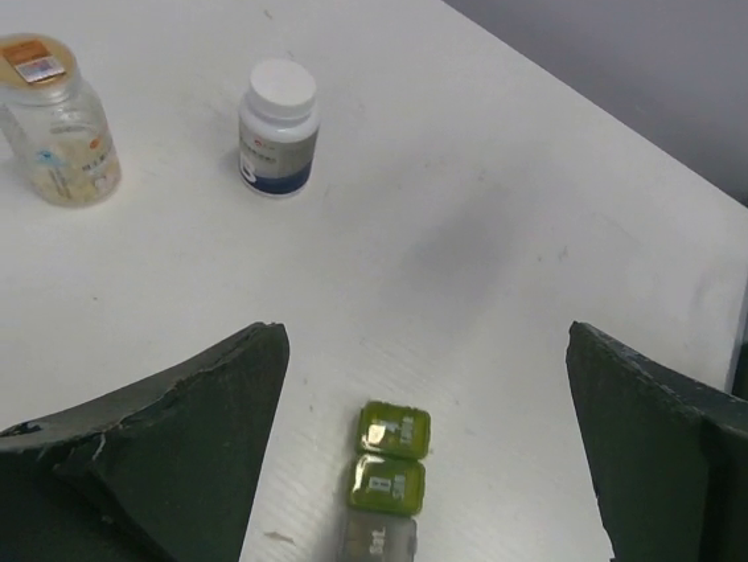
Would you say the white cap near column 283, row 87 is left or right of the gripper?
Going by the photo, left.
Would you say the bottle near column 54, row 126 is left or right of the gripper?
Going by the photo, left.
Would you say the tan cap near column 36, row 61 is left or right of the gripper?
Going by the photo, left.
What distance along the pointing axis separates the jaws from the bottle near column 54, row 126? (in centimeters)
Roughly 14.7 cm.
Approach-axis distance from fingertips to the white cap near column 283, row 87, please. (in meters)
Around 0.197 m forward.
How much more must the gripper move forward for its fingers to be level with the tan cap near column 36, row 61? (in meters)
Approx. 0.159 m.
